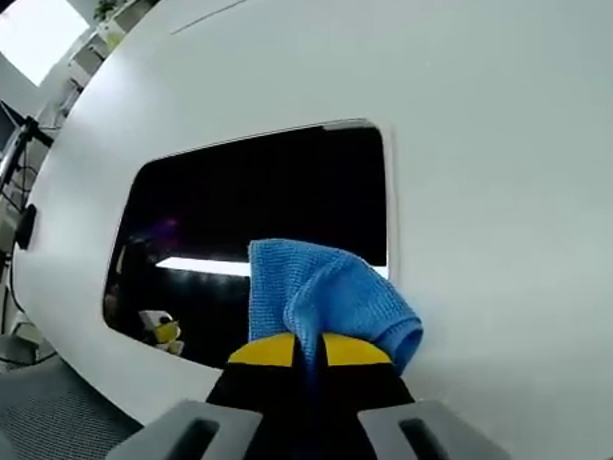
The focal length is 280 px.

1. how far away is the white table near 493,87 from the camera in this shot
15.1 centimetres.
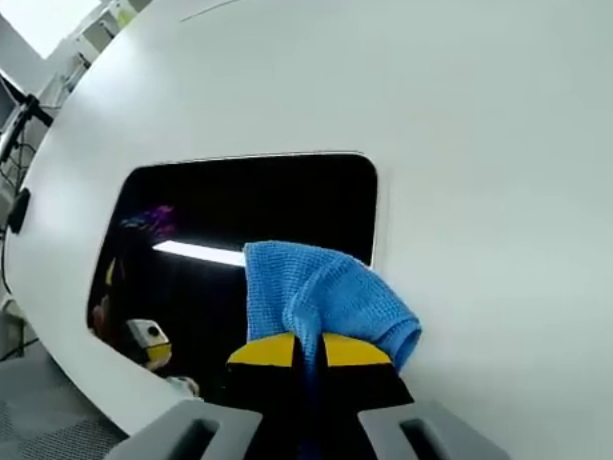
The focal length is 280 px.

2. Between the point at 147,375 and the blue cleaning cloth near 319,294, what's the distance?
14.5 centimetres.
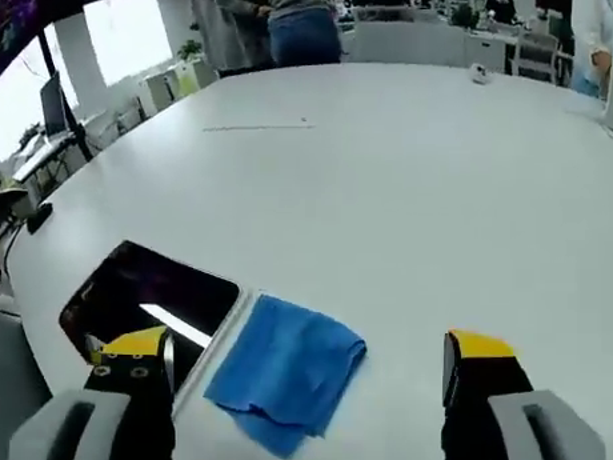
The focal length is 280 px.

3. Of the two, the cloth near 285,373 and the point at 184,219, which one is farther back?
The point at 184,219.
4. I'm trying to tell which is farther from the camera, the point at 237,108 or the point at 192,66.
The point at 192,66.
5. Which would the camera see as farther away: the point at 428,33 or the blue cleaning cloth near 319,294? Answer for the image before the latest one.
The point at 428,33.
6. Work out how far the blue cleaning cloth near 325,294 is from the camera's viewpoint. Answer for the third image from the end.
11.6 centimetres.
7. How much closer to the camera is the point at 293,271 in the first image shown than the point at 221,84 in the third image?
80.6 centimetres.
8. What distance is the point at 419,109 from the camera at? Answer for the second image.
16.6 centimetres.
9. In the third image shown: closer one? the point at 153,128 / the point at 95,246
The point at 95,246.
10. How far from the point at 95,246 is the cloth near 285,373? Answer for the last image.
34.0 centimetres.
